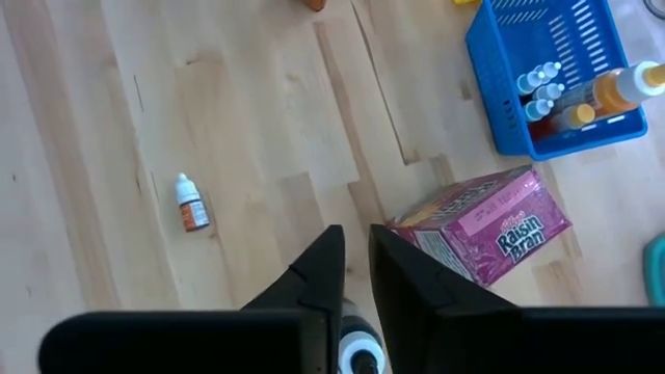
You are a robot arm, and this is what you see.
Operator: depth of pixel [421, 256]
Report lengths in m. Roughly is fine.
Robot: 0.08
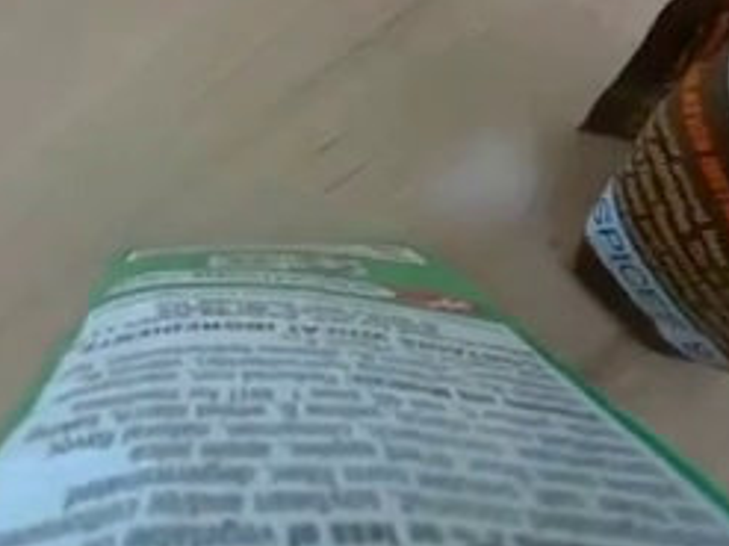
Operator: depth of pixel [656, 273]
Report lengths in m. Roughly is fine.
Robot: 0.13
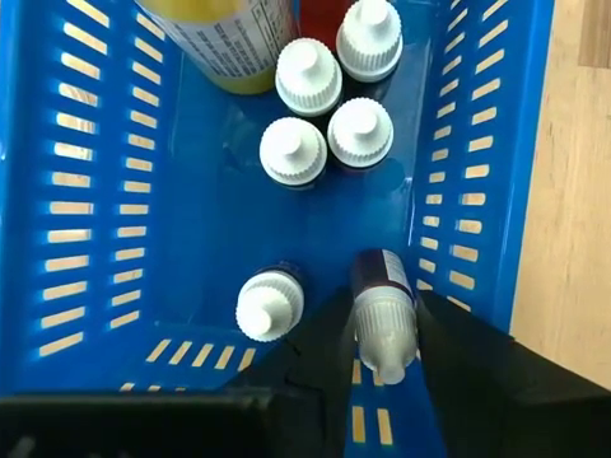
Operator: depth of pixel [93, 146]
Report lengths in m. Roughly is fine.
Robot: 0.12
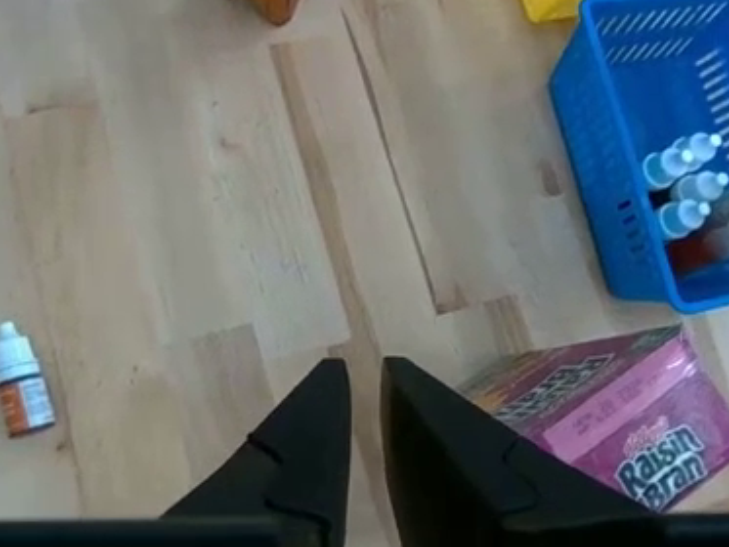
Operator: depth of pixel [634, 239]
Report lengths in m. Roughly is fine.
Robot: 0.30
